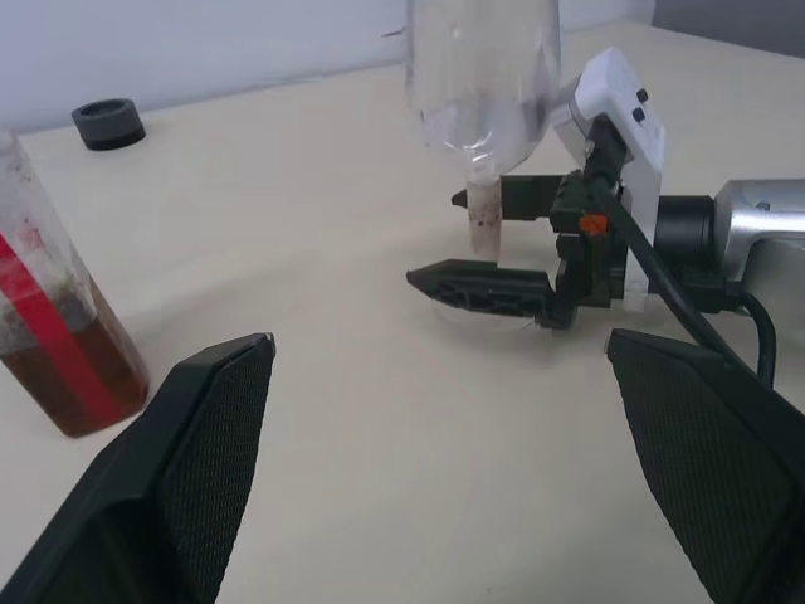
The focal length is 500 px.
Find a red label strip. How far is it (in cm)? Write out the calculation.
Position in the image: (38, 311)
Endpoints: (37, 341), (64, 323)
Size in pixels = √((64 − 37)² + (341 − 323)²) = 32 px
Real size ≈ 1.3 cm
Distance from the camera = focal length × real size / size in pixels = 500 × 1.3 / 32 = 20.3 cm
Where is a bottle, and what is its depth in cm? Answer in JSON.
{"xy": [66, 345], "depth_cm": 21.5}
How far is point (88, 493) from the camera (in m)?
0.058
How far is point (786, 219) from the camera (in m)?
0.199
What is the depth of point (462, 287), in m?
0.248
